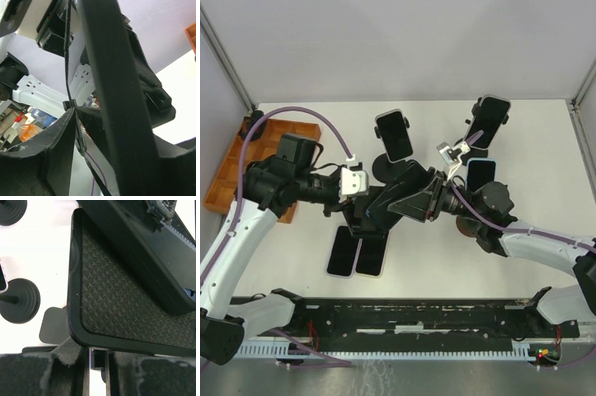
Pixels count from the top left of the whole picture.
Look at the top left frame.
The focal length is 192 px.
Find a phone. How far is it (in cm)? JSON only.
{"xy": [115, 85], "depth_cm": 5.5}
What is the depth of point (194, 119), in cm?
44.0
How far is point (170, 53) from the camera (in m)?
0.70
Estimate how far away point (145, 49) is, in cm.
70.3
